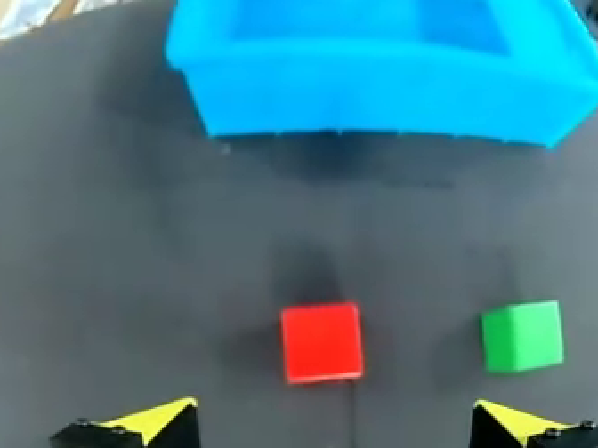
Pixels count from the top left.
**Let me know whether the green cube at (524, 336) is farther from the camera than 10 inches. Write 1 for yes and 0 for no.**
0

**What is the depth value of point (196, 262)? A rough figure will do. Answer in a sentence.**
The camera sees point (196, 262) at a depth of 7 inches.

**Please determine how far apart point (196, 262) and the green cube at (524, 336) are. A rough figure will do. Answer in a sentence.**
The 3D distance between point (196, 262) and the green cube at (524, 336) comes to 6 inches.

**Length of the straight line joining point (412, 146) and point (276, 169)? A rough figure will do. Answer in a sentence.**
The actual distance between point (412, 146) and point (276, 169) is close to 3 inches.

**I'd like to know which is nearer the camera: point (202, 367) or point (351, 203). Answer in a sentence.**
Looking at point (202, 367) and point (351, 203), what sits nearer the lens is point (202, 367).

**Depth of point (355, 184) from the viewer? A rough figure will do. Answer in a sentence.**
Looking through the camera, point (355, 184) is about 8 inches away.

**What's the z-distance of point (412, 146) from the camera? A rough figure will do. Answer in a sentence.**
Along the camera's viewing axis, point (412, 146) is 8 inches out.

